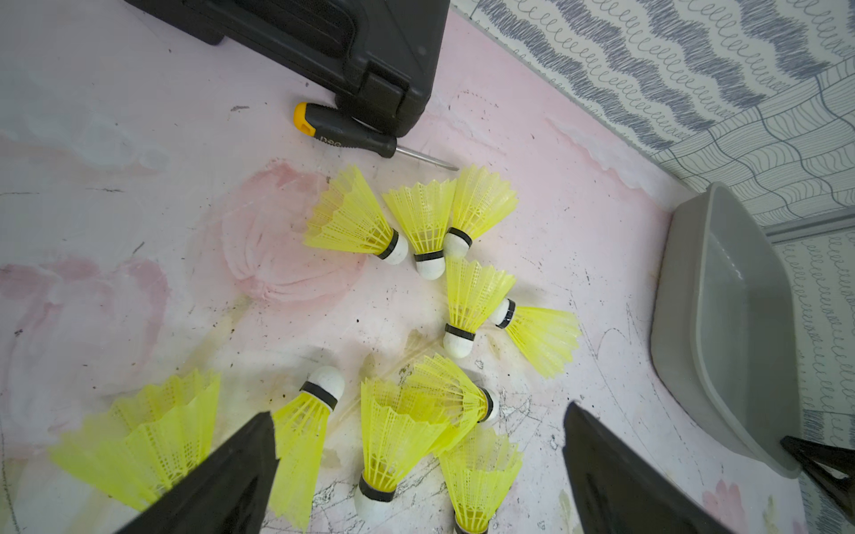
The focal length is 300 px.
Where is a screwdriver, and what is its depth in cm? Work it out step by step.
Pixel: (345, 132)
Opposite edges: (294, 113), (453, 169)
Size in the image = sqrt((453 - 294)^2 + (169 - 113)^2) = 169 px
Real size ≈ 15.4 cm
Distance = focal length * real size / size in the image = 300 * 15.4 / 169 = 27.3 cm
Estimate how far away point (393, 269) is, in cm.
26.2
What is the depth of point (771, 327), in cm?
48.7
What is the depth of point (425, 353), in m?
0.258
